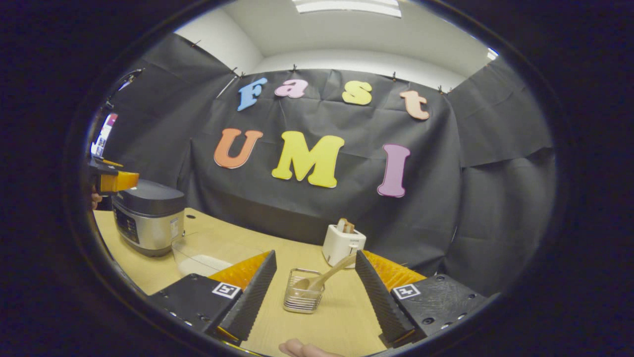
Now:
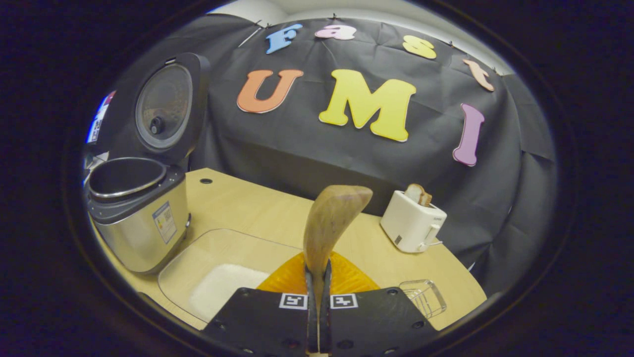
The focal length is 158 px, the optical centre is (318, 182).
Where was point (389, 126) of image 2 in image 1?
[322, 177]
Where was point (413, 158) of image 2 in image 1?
[343, 198]
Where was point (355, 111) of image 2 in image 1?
[297, 167]
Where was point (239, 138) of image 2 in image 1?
[215, 186]
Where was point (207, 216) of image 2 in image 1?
[189, 239]
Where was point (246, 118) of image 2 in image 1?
[220, 171]
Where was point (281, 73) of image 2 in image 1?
[247, 133]
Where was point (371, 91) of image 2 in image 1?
[309, 149]
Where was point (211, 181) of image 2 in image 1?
[194, 217]
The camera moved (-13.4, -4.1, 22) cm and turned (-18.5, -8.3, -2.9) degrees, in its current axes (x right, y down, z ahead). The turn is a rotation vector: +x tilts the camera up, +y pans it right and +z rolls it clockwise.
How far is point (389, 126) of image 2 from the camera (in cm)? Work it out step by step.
In image 1: (322, 177)
Lens distortion: too large to triangulate
Depth by eye ≈ 53.5 cm
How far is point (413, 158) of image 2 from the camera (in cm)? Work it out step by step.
In image 1: (343, 198)
Lens distortion: too large to triangulate
Depth by eye ≈ 53.0 cm
